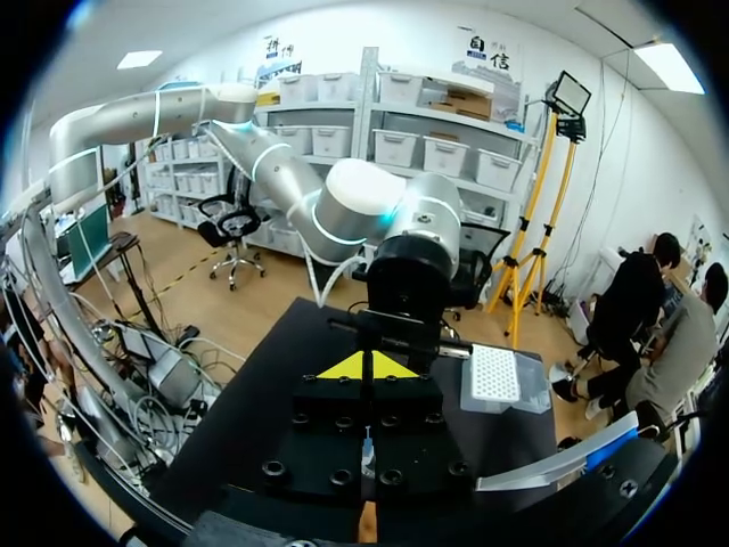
How far is the point at (501, 215) from me, looking through this camera?
[A] 1.7 meters
[B] 3.7 meters
[A] 1.7 meters
how much further back is the point at (342, 111) compared to the point at (548, 372)
[A] 0.7 meters
[B] 0.5 meters
[C] 0.3 meters
[D] 0.2 meters
[B] 0.5 meters
How far from the point at (342, 111) is the point at (501, 215)?
[A] 1.6 meters
[B] 5.9 meters
[C] 3.1 meters
[D] 0.8 meters
[A] 1.6 meters
Which is nearer to the camera, would you say: the point at (432, 143) or the point at (494, 258)?
[A] the point at (494, 258)
[B] the point at (432, 143)
[B] the point at (432, 143)
Would you say the point at (554, 144) sits under 0.7 meters away from the camera?
[A] No
[B] Yes
[A] No
How long would a straight line from the point at (432, 143) to the point at (494, 258) be?
[A] 0.1 meters
[B] 0.9 meters
[C] 0.2 meters
[D] 0.5 meters
[B] 0.9 meters
